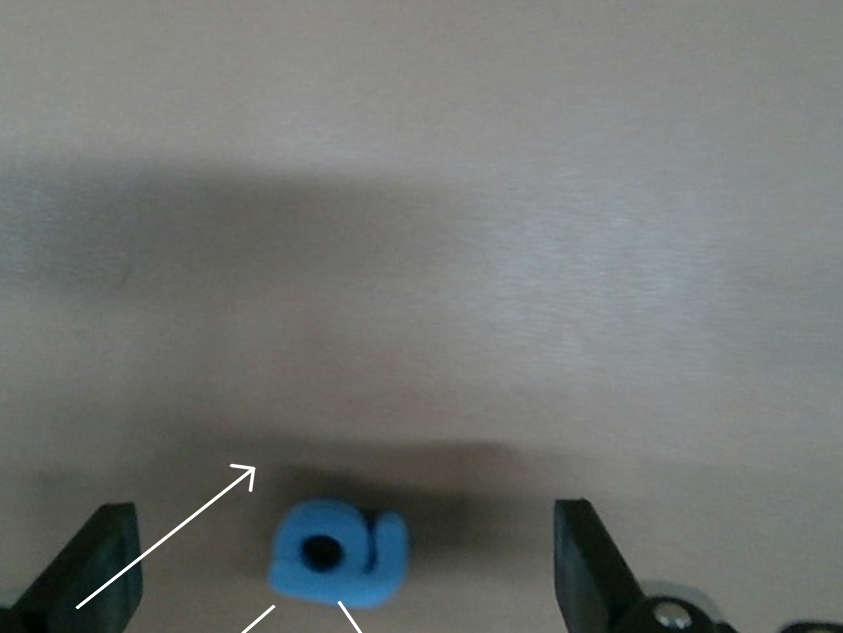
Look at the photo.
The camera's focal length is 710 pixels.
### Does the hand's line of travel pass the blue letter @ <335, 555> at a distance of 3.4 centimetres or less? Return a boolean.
True

